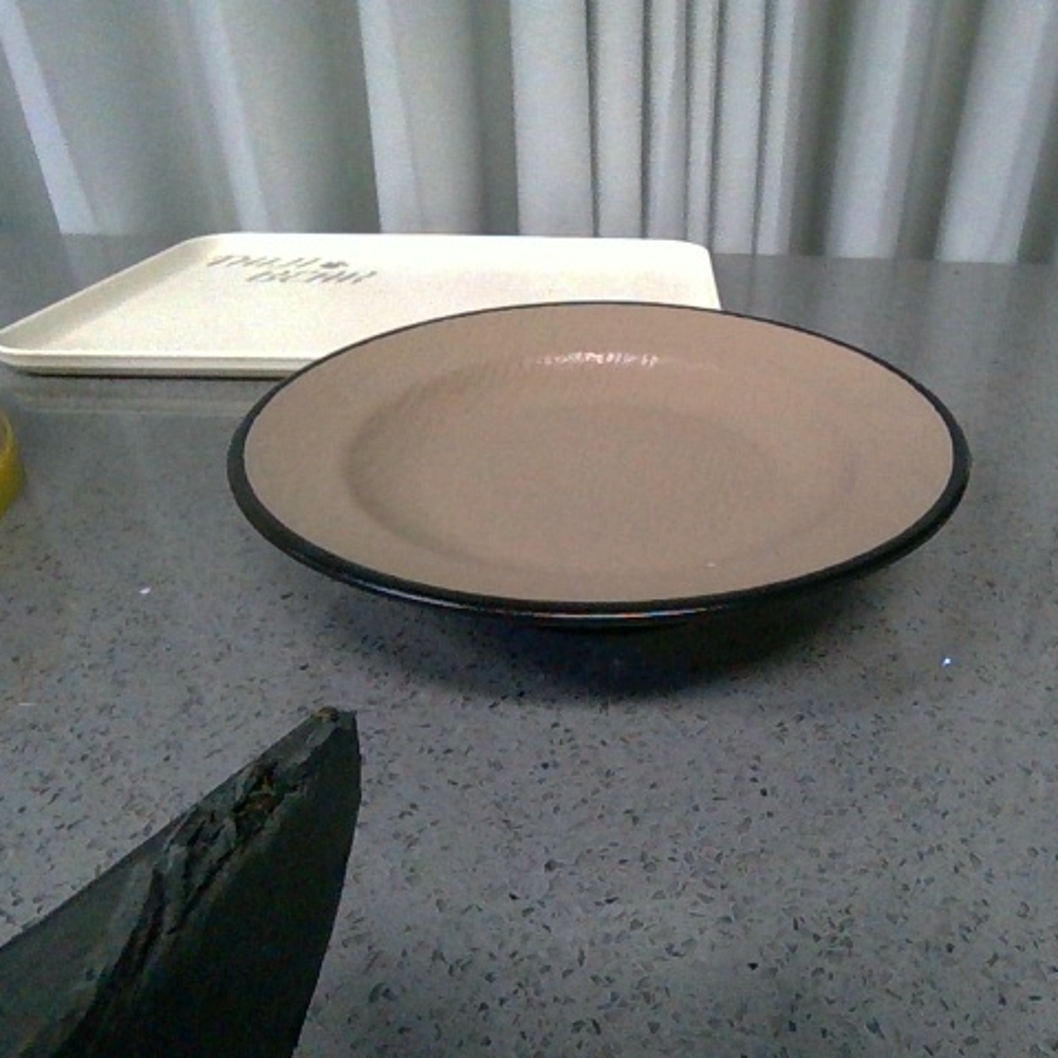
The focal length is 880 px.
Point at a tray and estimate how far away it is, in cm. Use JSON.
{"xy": [243, 303], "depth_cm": 55.3}
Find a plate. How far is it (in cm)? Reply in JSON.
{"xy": [558, 463], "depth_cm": 31.9}
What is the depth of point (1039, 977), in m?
0.171
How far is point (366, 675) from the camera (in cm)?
24.8
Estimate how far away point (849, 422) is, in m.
0.304
